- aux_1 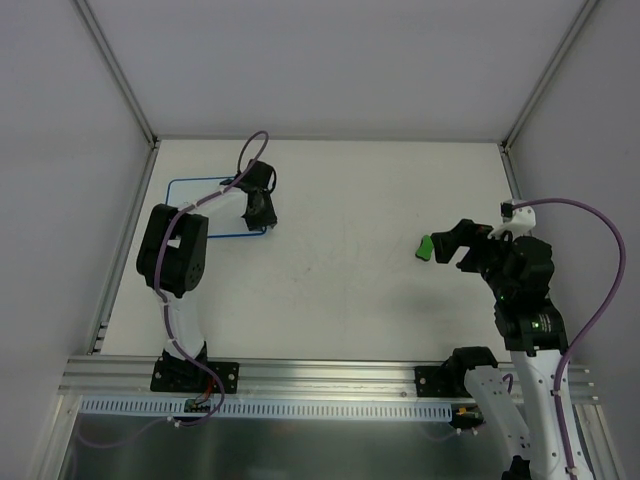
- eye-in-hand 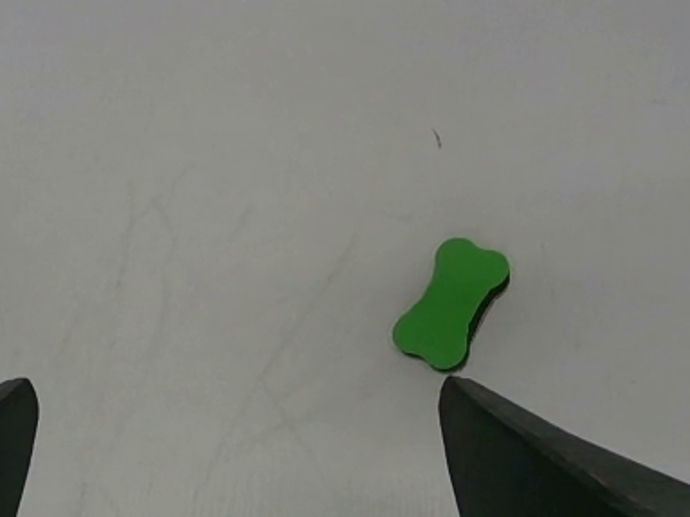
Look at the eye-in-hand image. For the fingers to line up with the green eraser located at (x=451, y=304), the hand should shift 0.115 meters to the right.
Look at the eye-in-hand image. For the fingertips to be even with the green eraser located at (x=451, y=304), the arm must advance 0.165 meters.
